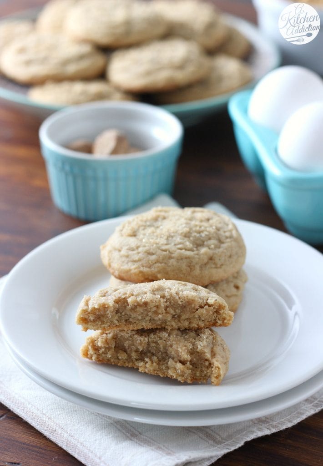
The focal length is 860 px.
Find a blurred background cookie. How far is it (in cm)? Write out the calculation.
Pixel: (76, 92)
Opposite edges: (27, 93), (133, 96)
Size in the image = sqrt((133 - 27)^2 + (96 - 93)^2) = 106 px
Actual size ≈ 7.5 cm
Distance from the camera = focal length * actual size / size in the image = 860 * 7.5 / 106 = 60.8 cm
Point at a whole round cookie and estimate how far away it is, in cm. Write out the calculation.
Pixel: (174, 246)
Opposite edges: (100, 249), (243, 244)
Size in the image = sqrt((243 - 100)^2 + (249 - 244)^2) = 143 px
Actual size ≈ 6.9 cm
Distance from the camera = focal length * actual size / size in the image = 860 * 6.9 / 143 = 41.5 cm
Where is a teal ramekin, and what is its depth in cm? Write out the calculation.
Pixel: (110, 173)
Opposite edges: (47, 173), (182, 140)
Size in the image = sqrt((182 - 47)^2 + (173 - 140)^2) = 139 px
Actual size ≈ 8.7 cm
Distance from the camera = focal length * actual size / size in the image = 860 * 8.7 / 139 = 53.8 cm
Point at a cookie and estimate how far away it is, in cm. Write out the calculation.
Pixel: (153, 308)
Opposite edges: (78, 309), (226, 305)
Size in the image = sqrt((226 - 78)^2 + (309 - 305)^2) = 148 px
Actual size ≈ 6.5 cm
Distance from the camera = focal length * actual size / size in the image = 860 * 6.5 / 148 = 37.8 cm
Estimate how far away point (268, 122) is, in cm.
53.0
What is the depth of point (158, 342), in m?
0.377
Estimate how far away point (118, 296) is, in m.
0.375
